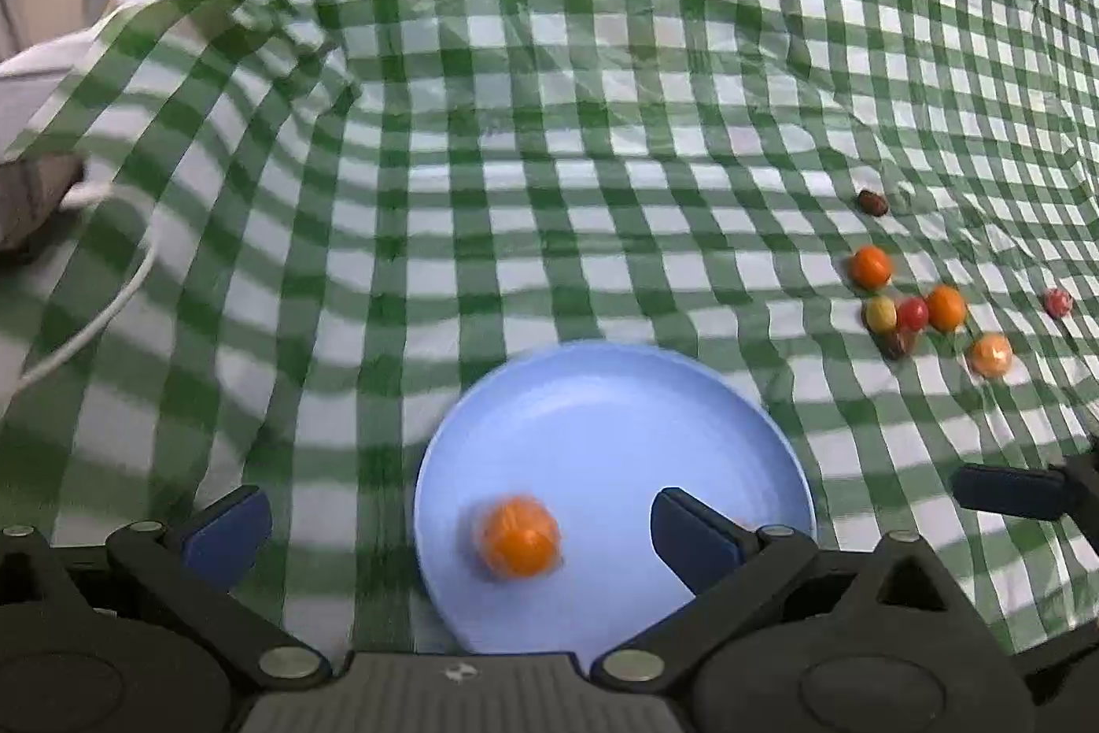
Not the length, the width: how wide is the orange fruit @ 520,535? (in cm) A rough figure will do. about 4 cm
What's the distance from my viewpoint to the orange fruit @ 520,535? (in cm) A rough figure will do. about 24 cm
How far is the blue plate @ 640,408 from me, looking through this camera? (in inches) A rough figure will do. about 12 in
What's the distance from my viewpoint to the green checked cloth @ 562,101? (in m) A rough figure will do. about 0.50 m
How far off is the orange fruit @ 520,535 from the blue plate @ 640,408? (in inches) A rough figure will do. about 5 in
